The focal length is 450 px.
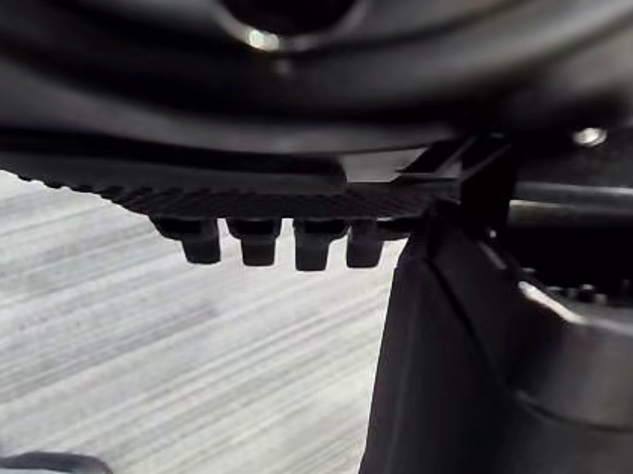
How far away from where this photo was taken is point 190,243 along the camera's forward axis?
12.3 cm

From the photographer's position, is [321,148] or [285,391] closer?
[321,148]

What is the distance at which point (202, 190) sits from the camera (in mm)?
74

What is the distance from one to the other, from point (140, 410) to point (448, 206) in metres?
0.561

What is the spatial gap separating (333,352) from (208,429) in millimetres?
210

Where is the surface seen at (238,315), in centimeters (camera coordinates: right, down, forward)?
(-10.8, 10.9, 60.9)

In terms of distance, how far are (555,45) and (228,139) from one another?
0.035m

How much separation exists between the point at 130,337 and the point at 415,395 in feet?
1.797

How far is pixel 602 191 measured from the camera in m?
0.053

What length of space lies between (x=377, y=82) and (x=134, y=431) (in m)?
0.583

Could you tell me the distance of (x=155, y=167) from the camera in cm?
6.3

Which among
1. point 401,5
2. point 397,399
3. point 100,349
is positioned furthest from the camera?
point 100,349

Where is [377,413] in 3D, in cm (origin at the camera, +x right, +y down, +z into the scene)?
(1.1, 3.1, 7.7)

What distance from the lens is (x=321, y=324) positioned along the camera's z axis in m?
0.660

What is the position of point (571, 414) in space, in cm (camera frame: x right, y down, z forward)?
(2.5, 1.8, 4.4)

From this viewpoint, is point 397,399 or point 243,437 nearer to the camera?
point 397,399

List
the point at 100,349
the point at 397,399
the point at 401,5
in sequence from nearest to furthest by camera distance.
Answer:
the point at 401,5 < the point at 397,399 < the point at 100,349

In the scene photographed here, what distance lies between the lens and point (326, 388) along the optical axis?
643mm

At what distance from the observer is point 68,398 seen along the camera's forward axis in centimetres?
49.7

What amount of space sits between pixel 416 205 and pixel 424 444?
0.129 feet

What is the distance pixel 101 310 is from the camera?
1.747 ft

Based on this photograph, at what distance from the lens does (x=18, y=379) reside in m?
0.481

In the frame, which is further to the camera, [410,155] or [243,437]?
[243,437]
